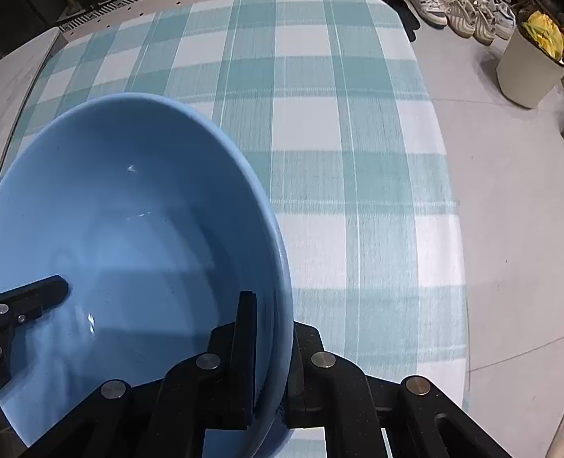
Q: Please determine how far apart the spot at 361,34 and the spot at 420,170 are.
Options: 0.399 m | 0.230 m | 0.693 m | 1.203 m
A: 0.230 m
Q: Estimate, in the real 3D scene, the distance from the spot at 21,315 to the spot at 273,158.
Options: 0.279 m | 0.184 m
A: 0.279 m
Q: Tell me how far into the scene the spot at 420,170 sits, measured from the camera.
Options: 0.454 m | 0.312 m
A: 0.312 m
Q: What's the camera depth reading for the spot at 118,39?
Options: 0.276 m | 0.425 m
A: 0.425 m
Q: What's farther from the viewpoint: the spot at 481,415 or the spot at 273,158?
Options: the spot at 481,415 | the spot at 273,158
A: the spot at 481,415
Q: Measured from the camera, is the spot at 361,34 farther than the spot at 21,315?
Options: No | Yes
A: Yes
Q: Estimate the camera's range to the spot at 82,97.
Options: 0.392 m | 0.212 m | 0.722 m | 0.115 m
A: 0.392 m
